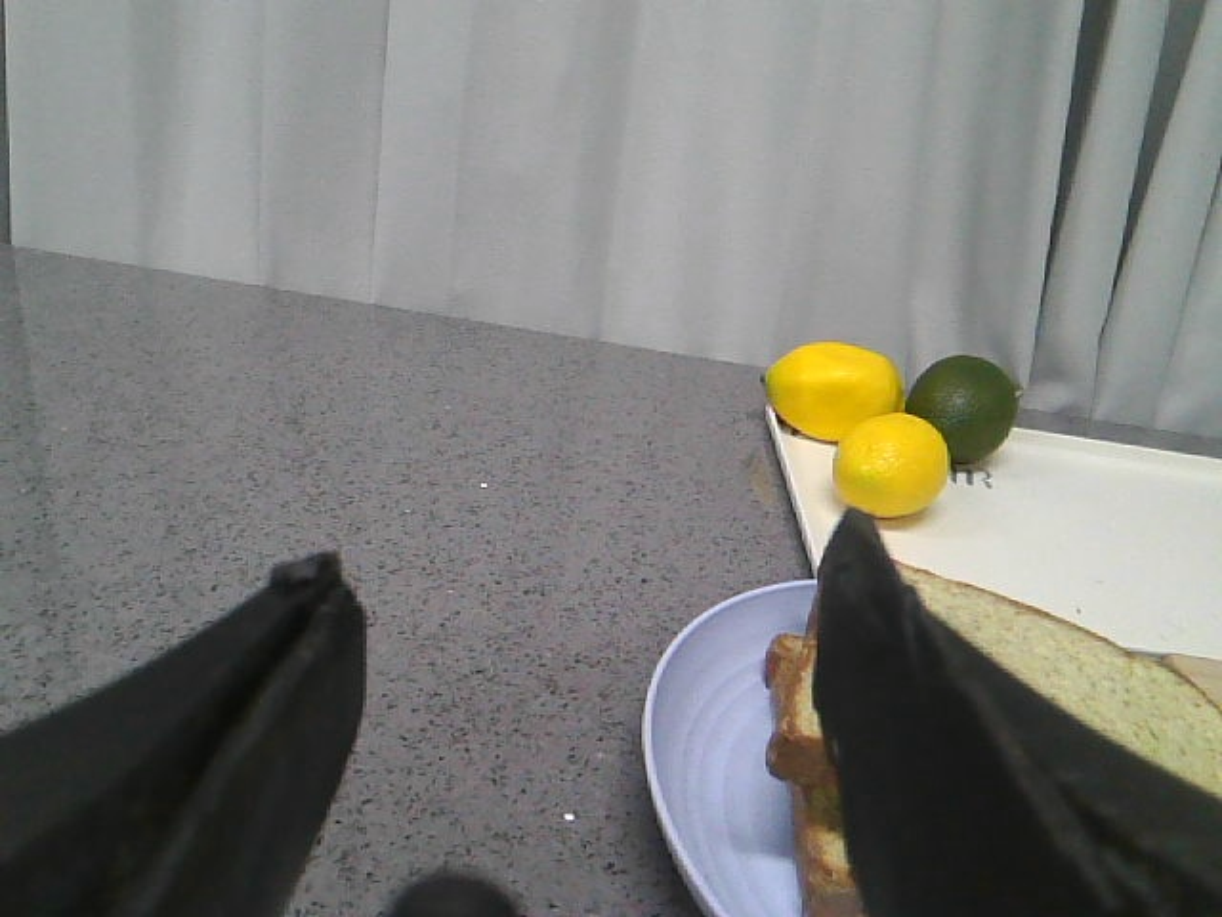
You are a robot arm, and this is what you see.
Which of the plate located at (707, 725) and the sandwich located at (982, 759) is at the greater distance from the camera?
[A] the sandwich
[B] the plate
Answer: [B]
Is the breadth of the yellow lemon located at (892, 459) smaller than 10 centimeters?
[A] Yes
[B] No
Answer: [A]
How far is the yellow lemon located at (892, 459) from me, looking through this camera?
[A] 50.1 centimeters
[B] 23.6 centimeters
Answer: [A]
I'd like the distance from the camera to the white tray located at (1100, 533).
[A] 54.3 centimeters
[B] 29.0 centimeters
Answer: [A]
